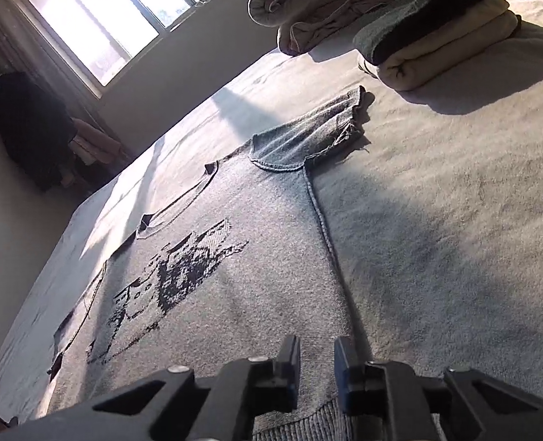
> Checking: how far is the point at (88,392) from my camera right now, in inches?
That's 14.0 inches.
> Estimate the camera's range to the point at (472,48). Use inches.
13.1 inches or so.
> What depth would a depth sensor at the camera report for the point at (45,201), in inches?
It's 94.5 inches away.
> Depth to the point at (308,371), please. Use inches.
It's 7.5 inches away.
